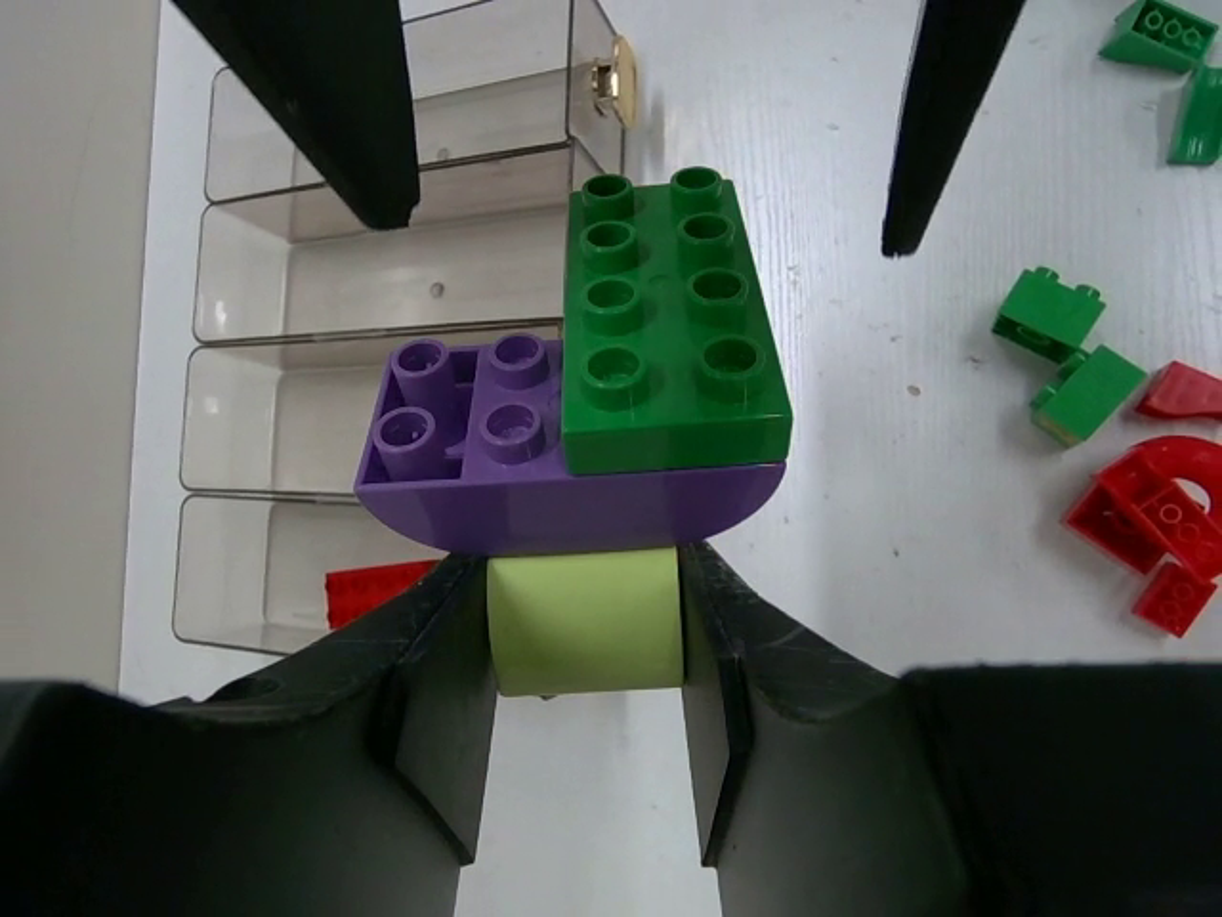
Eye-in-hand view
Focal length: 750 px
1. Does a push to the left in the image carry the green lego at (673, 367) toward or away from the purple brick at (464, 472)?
toward
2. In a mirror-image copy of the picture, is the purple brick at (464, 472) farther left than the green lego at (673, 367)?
no
